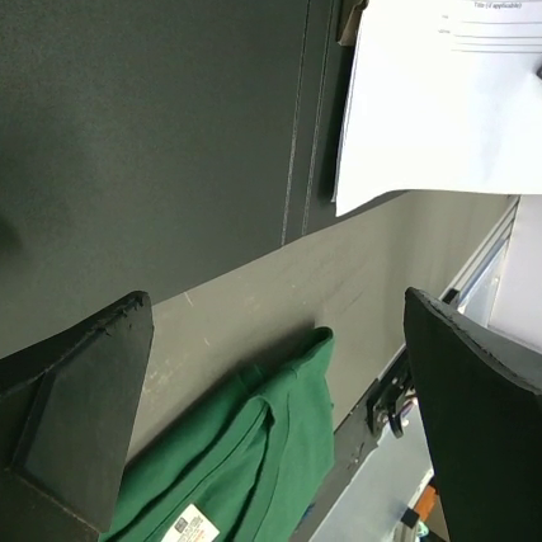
Q1. side-to-side offset of the folder at (116, 85) from fingertips
(A) right by 2.1 inches (B) left by 2.1 inches
A1. B

Q2. side-to-side offset of the files at (482, 74) from fingertips
(A) left by 5.3 inches (B) right by 5.3 inches
A2. B

Q3. Distance from the jaw tips to the folder at (116, 85) along the approach axis?
(A) 1.2 inches (B) 2.4 inches
A3. B

Q4. If the end effector travels 3 inches straight along where it's pointed, does it stop short of the files at (482, 74)?
(A) No (B) Yes
A4. B

